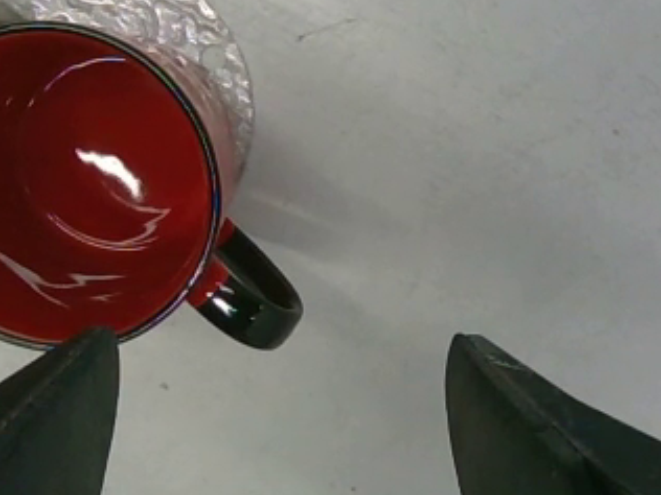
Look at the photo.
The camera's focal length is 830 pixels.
Which is closer: the point at (396, 44), the point at (3, 69)?

point at (3, 69)

Report the depth value at the point at (415, 389). Answer in centimeters. Number only.

32.5

Depth estimate for the point at (408, 379), please. Answer in centimeters. Number only.

32.4

